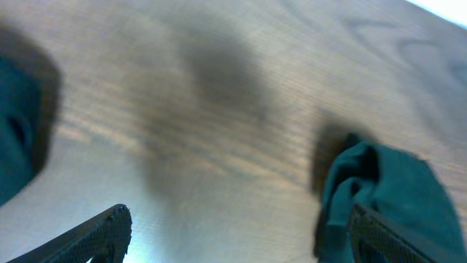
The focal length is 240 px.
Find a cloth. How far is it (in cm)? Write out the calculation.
Pixel: (20, 91)
Endpoints: (20, 71), (20, 190)
Span in the image = 190 - 71 = 119 px
Actual span: about 8.9 cm
Depth = focal length * actual span / span in the image = 240 * 8.9 / 119 = 17.9 cm
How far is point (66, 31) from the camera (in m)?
0.226
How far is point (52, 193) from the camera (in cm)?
19.5
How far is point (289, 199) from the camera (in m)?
0.253
